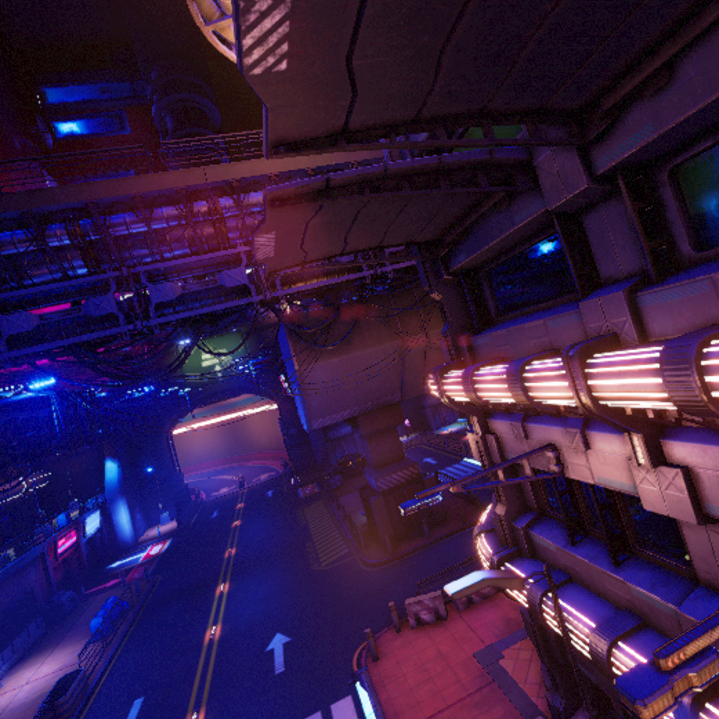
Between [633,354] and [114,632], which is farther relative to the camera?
[114,632]

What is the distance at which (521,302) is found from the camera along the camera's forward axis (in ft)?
30.3

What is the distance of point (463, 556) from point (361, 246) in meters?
18.1

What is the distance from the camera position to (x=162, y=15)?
179 ft

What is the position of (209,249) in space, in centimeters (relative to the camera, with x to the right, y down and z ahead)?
(-640, -480, 1927)

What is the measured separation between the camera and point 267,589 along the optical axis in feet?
84.2

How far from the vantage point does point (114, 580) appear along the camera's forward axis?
36.2 metres

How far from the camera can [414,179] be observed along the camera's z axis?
6.35m

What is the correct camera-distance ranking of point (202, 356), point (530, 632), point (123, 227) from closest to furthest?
point (530, 632)
point (123, 227)
point (202, 356)

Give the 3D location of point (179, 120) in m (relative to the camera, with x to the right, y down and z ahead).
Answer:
(-20.66, -27.61, 50.73)

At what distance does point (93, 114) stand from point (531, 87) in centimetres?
7388

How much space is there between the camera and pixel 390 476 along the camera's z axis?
26.4m

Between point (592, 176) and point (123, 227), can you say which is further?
point (123, 227)

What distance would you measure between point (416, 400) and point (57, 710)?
4429 cm

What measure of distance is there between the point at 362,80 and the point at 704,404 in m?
4.52

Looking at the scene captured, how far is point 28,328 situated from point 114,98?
6020 cm

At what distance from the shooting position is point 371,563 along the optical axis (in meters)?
24.3

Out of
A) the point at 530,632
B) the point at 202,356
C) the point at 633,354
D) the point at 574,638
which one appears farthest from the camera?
the point at 202,356

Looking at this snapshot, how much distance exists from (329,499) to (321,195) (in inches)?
1393

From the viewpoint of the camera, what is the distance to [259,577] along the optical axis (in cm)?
2774

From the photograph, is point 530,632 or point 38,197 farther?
point 38,197

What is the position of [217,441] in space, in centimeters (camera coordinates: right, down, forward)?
(-2511, 1442, 8268)

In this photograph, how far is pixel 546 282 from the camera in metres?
8.28
